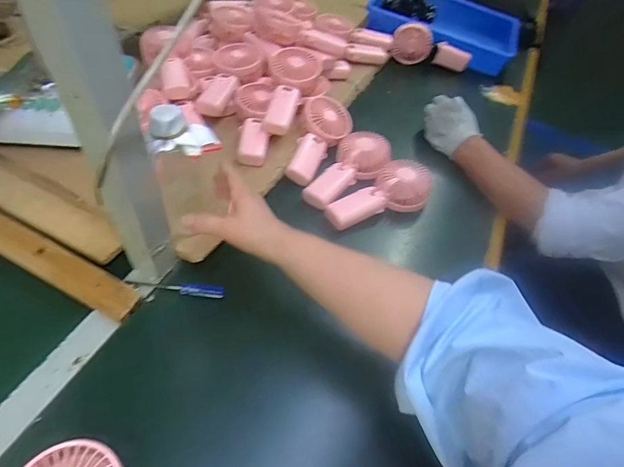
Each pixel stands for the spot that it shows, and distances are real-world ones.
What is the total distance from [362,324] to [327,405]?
201 mm

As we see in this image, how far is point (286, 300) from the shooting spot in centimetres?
55.9

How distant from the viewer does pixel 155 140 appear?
412 millimetres

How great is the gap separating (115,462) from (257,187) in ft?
1.277

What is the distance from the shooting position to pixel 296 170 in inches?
24.35

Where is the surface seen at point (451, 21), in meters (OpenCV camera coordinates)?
(0.365, -0.553, 1.018)

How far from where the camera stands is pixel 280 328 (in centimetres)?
55.9

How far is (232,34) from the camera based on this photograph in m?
0.752

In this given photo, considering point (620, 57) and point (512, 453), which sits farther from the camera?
point (620, 57)

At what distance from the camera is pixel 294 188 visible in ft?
2.018

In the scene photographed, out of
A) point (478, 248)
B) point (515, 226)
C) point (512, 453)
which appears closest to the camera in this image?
point (512, 453)

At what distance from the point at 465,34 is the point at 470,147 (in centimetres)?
50.0

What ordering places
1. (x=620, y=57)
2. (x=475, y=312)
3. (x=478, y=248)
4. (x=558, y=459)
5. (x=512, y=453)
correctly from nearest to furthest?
(x=558, y=459), (x=512, y=453), (x=475, y=312), (x=478, y=248), (x=620, y=57)

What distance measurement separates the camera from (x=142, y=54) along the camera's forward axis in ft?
2.280

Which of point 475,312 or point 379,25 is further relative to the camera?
point 379,25

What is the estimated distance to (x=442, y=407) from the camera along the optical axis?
294 mm

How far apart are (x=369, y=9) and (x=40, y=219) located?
2.783 feet

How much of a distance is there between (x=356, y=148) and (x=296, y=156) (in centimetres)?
10.1

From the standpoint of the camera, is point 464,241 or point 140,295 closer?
point 140,295

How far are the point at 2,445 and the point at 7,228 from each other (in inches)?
10.26

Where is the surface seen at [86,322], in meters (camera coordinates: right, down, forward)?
(-0.263, 0.104, 0.453)

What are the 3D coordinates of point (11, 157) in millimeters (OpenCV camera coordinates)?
(-442, -112, 574)

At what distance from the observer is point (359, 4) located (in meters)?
1.077
